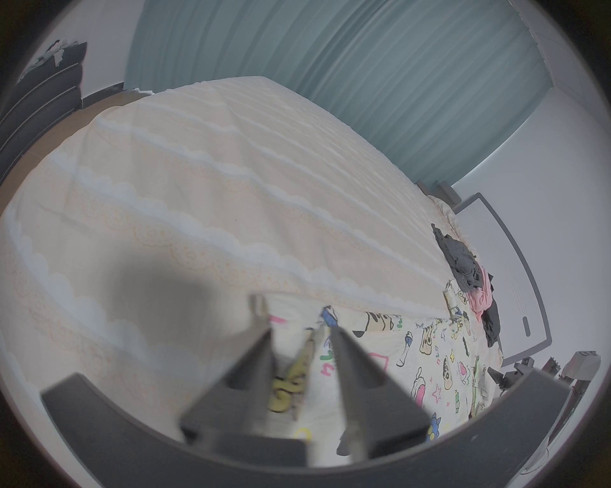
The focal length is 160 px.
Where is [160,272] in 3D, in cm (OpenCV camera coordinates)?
(-8.1, 1.6, 7.4)

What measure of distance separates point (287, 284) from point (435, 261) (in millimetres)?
426

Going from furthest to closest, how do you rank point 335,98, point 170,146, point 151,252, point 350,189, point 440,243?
point 335,98, point 440,243, point 350,189, point 170,146, point 151,252

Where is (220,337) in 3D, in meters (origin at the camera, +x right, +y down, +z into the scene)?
(-0.045, 0.050, 0.075)

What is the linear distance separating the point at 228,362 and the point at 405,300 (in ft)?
0.673

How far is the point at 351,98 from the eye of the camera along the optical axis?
2.984ft

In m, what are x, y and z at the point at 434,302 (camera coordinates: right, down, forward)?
(0.232, 0.105, 0.237)

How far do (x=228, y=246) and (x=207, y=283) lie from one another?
0.096 ft

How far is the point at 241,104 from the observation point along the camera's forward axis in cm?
25.3

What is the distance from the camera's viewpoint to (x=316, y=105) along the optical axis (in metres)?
0.707

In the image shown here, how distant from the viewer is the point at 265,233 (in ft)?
0.417

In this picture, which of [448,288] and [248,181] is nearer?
[248,181]

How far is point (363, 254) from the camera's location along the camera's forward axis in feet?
0.608

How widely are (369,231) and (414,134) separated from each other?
1.494m

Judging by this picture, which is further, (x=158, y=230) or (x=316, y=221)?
(x=316, y=221)

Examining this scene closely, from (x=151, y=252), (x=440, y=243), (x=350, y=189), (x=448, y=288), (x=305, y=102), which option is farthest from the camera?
(x=305, y=102)

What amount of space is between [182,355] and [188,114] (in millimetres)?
270

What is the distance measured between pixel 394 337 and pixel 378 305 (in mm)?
36

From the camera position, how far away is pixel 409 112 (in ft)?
3.032

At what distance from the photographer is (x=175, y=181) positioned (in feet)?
0.349

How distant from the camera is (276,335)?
7.6 centimetres

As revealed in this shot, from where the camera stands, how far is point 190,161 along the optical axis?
0.404 feet

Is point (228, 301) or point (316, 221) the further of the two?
point (316, 221)
